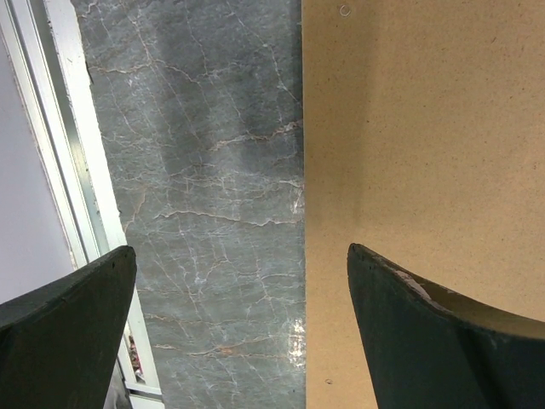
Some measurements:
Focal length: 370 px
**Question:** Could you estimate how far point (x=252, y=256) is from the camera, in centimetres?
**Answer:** 19.0 centimetres

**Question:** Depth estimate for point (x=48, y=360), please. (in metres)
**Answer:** 0.078 metres

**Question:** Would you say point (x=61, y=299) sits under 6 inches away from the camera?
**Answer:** Yes

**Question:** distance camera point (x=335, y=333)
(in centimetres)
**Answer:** 20.3 centimetres

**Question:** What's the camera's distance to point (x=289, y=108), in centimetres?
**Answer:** 15.1 centimetres

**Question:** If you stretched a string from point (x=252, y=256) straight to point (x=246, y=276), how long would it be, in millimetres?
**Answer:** 15 millimetres

